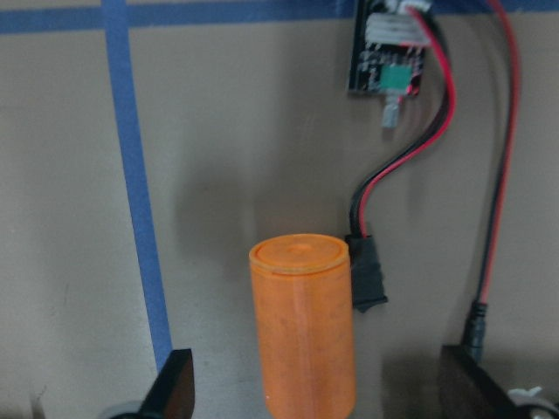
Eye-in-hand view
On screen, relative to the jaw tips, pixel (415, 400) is lower.
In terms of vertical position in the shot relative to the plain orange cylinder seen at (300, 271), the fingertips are further down.
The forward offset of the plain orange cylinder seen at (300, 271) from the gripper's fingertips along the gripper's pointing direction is 10 mm.
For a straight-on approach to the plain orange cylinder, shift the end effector 5 mm left and 32 mm up.
